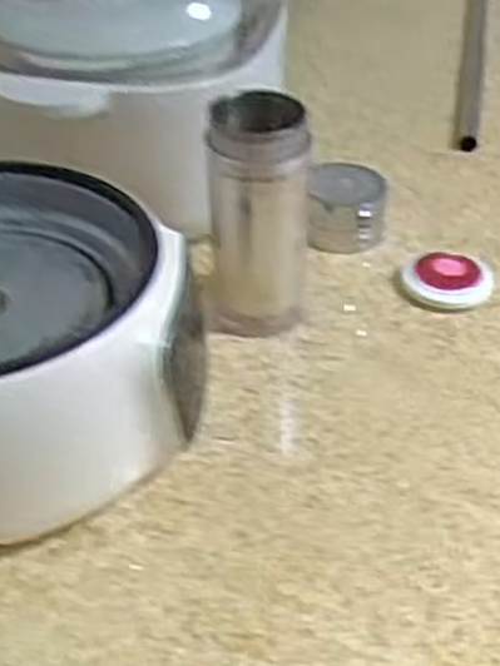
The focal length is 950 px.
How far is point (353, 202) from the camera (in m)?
0.761
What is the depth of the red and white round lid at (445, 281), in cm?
74.8
